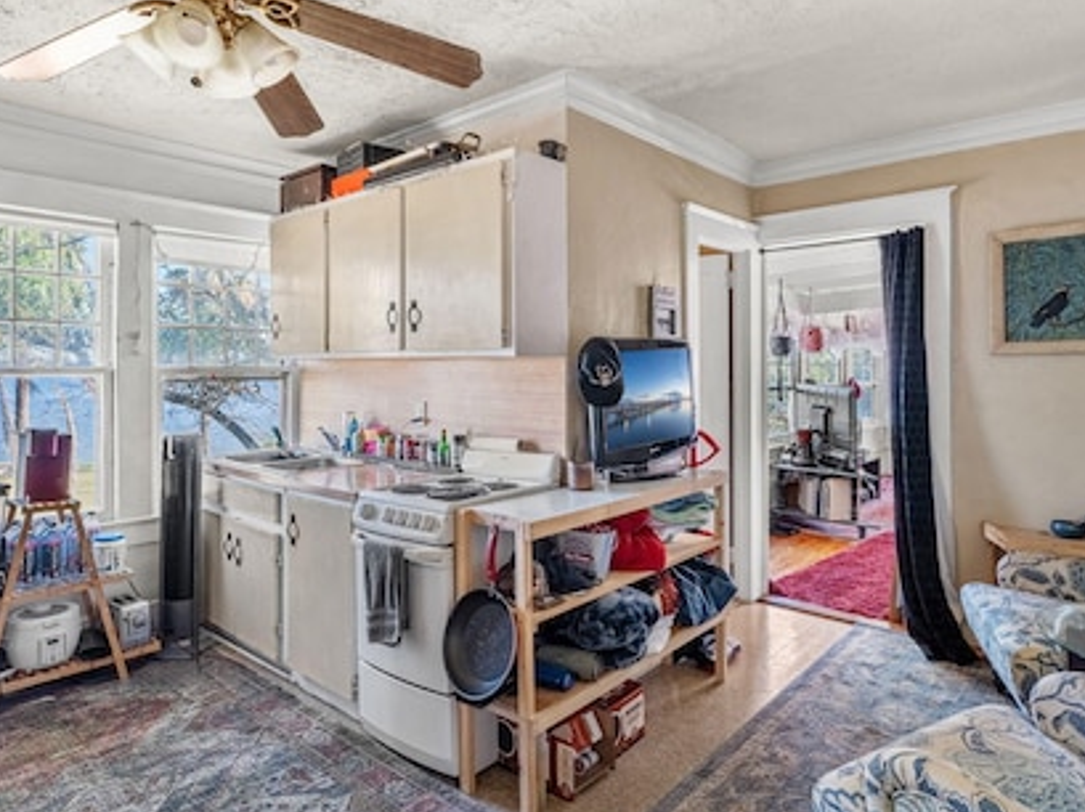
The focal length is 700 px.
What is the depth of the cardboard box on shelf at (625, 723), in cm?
252.7
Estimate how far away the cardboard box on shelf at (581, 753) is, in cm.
234.0
